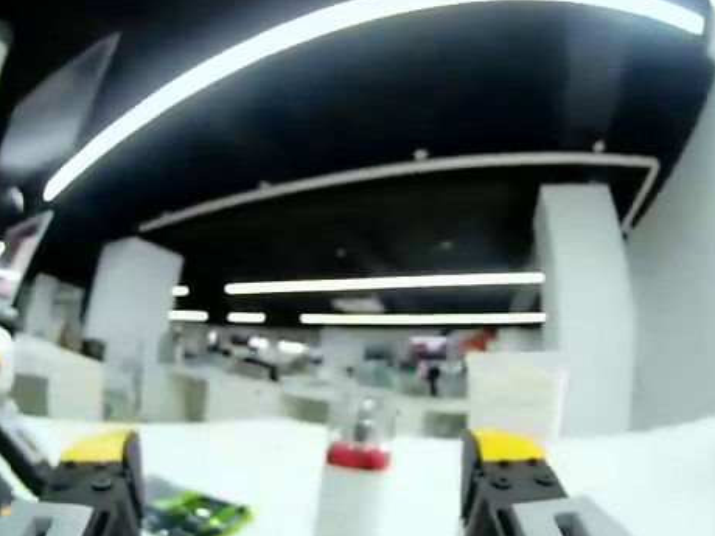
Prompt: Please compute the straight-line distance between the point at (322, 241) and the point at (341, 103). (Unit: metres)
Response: Around 2.174 metres.

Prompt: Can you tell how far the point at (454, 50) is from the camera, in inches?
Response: Its depth is about 69.9 inches.

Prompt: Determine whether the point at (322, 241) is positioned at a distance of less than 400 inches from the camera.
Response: Yes

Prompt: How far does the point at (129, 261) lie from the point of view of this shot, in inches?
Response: Somewhere near 147.4 inches.

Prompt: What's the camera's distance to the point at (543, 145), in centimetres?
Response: The camera is 238.9 centimetres from the point at (543, 145).

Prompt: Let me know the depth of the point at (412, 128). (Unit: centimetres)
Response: 249.1 centimetres from the camera.

